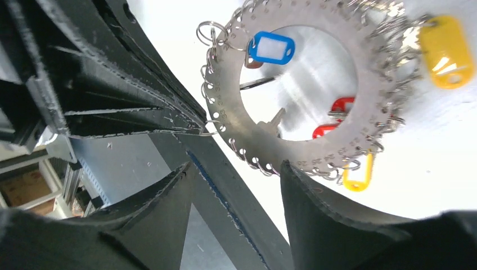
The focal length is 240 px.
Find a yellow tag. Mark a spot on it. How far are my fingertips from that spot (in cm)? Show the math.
Where the fingertips would meet: pixel (236, 166), depth ≈ 14.9 cm
Yellow tag: pixel (445, 50), depth ≈ 16.0 cm
Ahead = object depth - fingertip depth = 16.0 - 14.9 = 1.1 cm
Right of the fingertips ≈ 13.9 cm
Down from the fingertips ≈ -7.5 cm
Distance = √(ahead² + right² + down²) = √(1.1² + 13.9² + (-7.5)²) = 15.8 cm
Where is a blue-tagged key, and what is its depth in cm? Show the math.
Pixel: (271, 47)
Edges: (268, 63), (274, 33)
Size in pixels = √((274 - 268)² + (63 - 33)²) = 31 px
True size ≈ 2.2 cm
Distance from the camera = focal length × true size / size in pixels = 240 × 2.2 / 31 = 17.0 cm
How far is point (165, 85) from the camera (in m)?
0.136
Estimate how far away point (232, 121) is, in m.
0.182
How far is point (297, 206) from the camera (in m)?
0.104
